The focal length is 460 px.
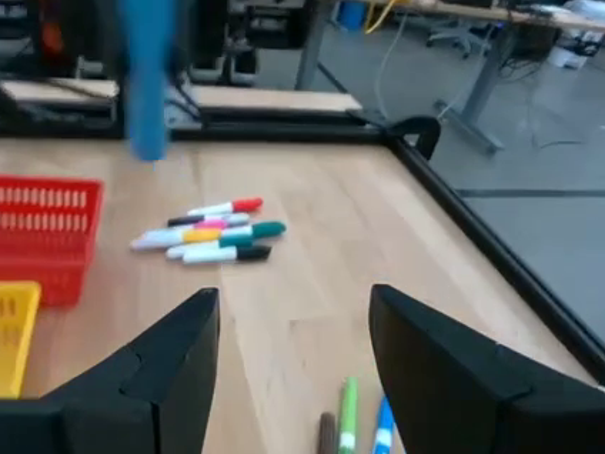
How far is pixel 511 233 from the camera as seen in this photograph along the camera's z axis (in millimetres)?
2246

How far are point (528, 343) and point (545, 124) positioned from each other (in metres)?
3.559

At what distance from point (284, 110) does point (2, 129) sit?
0.386 metres

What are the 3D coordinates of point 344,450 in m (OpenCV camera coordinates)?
(0.027, 0.147, 0.308)

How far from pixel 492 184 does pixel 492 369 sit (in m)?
2.728

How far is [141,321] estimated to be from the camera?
0.359 metres

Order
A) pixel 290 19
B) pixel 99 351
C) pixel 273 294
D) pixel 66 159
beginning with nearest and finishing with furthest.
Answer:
1. pixel 290 19
2. pixel 99 351
3. pixel 273 294
4. pixel 66 159

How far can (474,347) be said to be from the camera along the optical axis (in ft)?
0.254

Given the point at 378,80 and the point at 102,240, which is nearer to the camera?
the point at 102,240

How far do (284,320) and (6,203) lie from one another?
268 millimetres

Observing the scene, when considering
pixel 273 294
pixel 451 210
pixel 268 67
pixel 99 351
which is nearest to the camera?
pixel 99 351

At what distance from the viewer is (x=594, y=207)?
2634mm

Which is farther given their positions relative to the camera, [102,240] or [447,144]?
[447,144]

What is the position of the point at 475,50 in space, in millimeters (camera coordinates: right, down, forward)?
(1638, -1686, 4612)

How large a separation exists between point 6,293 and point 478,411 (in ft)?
1.021

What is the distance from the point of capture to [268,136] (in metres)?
0.637

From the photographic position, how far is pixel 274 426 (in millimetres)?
318

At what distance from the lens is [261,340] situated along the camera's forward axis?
0.373 metres

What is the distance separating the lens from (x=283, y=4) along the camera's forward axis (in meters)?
0.246

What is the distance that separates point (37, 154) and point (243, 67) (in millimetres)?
1905

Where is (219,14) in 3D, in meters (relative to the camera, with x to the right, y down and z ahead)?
(-0.042, -0.105, 0.224)

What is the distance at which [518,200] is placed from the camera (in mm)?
2516

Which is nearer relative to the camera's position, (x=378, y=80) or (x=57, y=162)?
(x=57, y=162)
